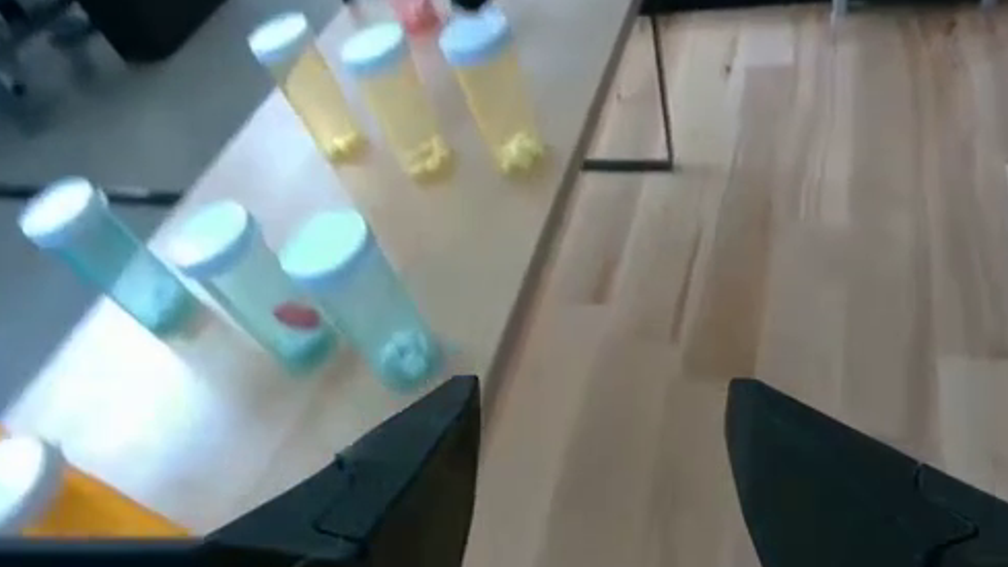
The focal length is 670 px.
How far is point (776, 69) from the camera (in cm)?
51.5
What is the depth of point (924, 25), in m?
0.505
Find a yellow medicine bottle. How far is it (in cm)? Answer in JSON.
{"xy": [475, 38], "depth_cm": 23.7}
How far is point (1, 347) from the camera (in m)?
1.866
